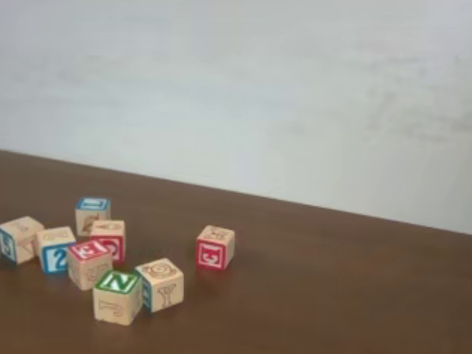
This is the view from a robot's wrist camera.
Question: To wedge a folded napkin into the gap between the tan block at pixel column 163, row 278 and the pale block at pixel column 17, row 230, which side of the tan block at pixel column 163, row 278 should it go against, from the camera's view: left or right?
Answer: left

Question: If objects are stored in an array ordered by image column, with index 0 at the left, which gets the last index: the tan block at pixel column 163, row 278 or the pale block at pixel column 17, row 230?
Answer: the tan block

